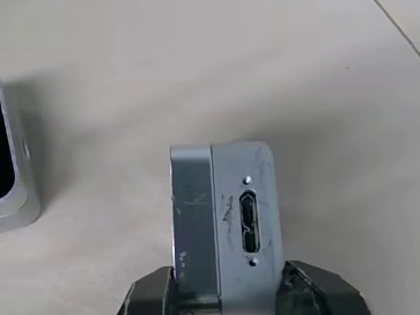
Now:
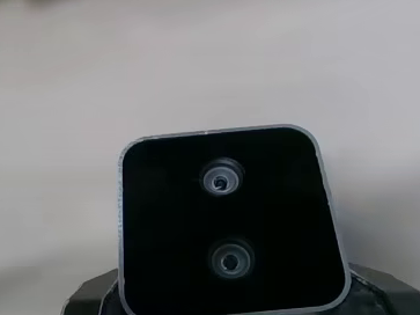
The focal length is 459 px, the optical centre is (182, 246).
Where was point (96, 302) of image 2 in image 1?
on the gripper
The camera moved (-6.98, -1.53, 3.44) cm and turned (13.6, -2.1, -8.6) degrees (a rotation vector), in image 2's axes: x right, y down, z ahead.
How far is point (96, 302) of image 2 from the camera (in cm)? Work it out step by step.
Match in image 1: it moves with the camera, so can't triangulate
Estimated depth ≈ 7.9 cm
